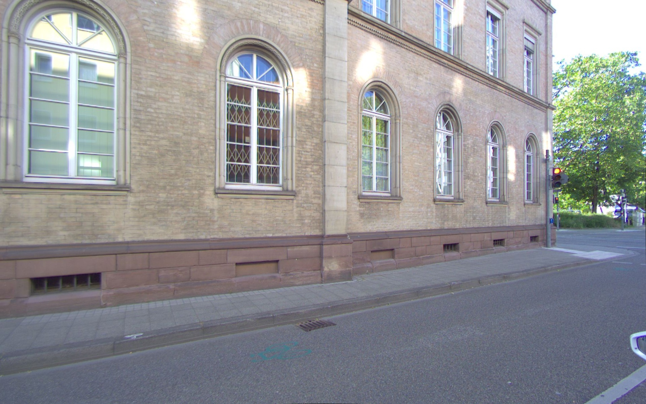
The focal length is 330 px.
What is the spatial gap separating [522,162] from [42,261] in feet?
51.2

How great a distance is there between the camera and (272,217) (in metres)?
6.43

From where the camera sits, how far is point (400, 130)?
8.89 m

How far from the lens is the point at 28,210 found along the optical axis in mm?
4732

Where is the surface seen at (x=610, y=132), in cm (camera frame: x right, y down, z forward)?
(2456, -596, 2854)

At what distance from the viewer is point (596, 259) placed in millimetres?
10811

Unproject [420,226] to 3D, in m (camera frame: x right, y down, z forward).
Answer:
(2.69, 0.60, 9.35)

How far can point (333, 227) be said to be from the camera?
23.1 ft

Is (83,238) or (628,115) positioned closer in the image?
(83,238)

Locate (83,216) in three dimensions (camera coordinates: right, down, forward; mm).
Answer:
(-3698, 175, 5075)

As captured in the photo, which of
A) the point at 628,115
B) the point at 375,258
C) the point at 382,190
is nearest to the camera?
the point at 375,258

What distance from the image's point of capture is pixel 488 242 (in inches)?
454

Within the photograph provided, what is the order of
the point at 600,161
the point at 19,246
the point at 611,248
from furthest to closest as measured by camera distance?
the point at 600,161, the point at 611,248, the point at 19,246

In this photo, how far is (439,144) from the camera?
407 inches

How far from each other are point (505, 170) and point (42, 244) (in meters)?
13.5

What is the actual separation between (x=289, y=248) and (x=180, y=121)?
295 centimetres

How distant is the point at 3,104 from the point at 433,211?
9.39m

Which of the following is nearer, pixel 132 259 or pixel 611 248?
pixel 132 259

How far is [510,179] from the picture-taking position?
12.7 metres

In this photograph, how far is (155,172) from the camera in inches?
216

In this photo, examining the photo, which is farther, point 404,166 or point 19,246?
point 404,166

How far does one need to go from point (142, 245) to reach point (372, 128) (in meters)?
5.82

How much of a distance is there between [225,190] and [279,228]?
127 centimetres
